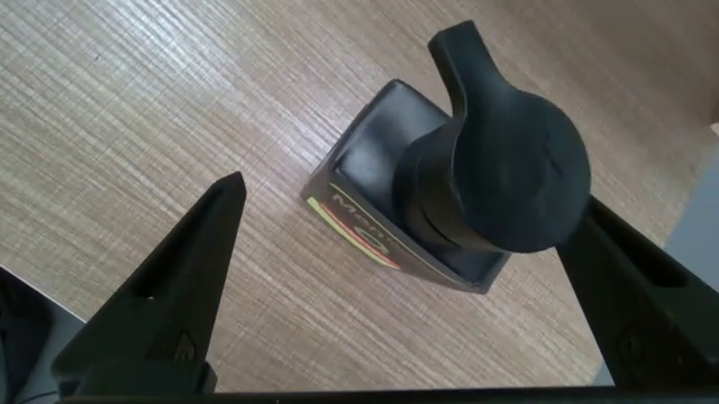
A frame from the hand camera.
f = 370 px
the pump bottle at (364,157) distance to camera (mm): 118
depth of the spot at (421,108) (mm): 125
the spot at (171,300) depth (mm): 75
the spot at (707,301) or the spot at (515,74) farther away: spot at (515,74)
measured depth of the spot at (634,308) (mm): 79
distance camera to the spot at (329,181) (mm): 123
estimated depth of the spot at (124,310) (mm): 72
direct distance the spot at (515,74)–the pump bottle at (364,157) (mm): 167
